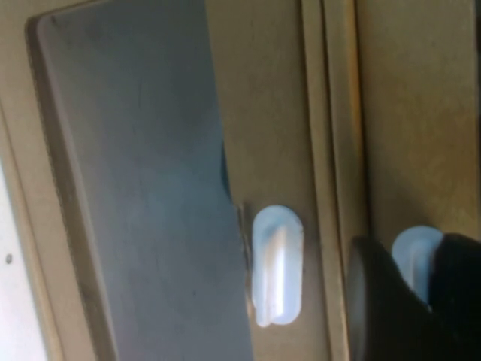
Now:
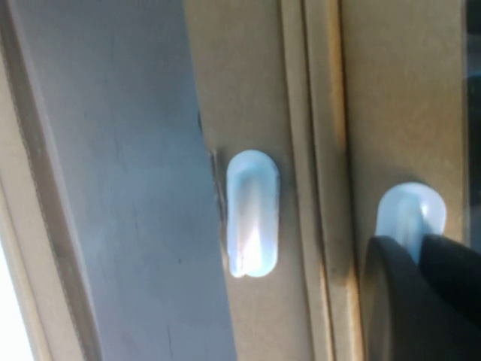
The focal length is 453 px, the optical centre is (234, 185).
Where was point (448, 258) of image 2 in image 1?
on the gripper
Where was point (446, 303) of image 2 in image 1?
on the gripper
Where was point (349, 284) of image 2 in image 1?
hidden
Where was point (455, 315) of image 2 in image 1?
on the gripper
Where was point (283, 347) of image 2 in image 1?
out of view
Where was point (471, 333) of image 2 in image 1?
on the gripper
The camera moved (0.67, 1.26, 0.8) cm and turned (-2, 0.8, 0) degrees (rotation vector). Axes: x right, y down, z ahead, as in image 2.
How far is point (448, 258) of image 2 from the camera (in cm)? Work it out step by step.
Same point in image 1: it moves with the camera, so can't triangulate
Estimated depth: about 9.9 cm
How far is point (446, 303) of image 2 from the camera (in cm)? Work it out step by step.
Same point in image 1: it moves with the camera, so can't triangulate
Estimated depth: about 7.8 cm
